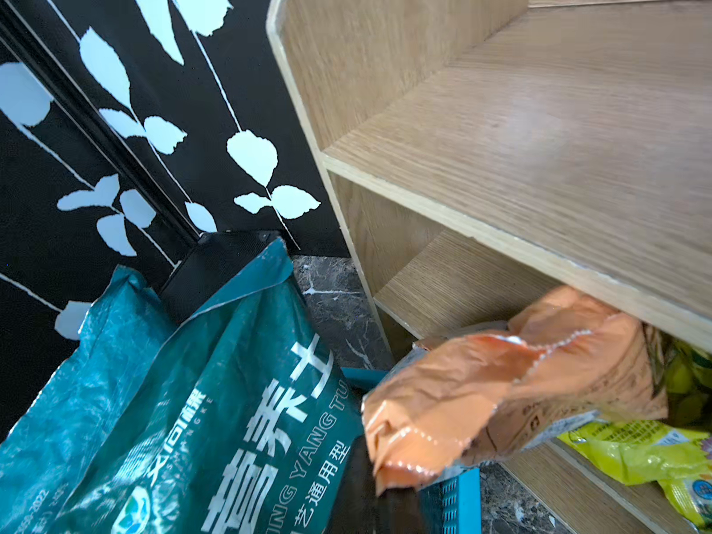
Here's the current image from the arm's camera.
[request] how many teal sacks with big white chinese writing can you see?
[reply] just one
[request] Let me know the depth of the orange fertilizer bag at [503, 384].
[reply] 8.0 cm.
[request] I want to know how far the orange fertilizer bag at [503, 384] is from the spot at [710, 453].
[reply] 13.0 cm.
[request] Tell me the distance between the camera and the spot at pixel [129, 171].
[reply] 64.5 cm.
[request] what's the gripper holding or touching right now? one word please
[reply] bag
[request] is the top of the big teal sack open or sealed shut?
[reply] the top of the teal sack is open.
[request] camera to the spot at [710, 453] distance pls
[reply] 12.1 cm.
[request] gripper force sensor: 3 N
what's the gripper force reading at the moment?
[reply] the gripper force sensor reads 3 N.
